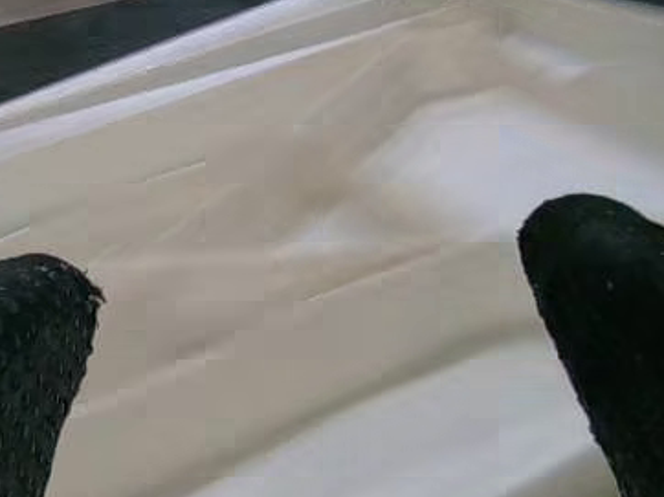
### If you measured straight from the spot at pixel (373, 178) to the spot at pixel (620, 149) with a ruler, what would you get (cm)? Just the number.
9.1

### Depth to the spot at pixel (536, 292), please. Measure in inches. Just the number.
4.2

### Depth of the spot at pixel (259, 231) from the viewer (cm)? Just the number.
26.4

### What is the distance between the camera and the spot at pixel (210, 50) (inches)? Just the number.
12.8

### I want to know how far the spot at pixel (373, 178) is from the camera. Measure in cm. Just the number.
28.6

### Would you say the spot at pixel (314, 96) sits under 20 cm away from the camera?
no

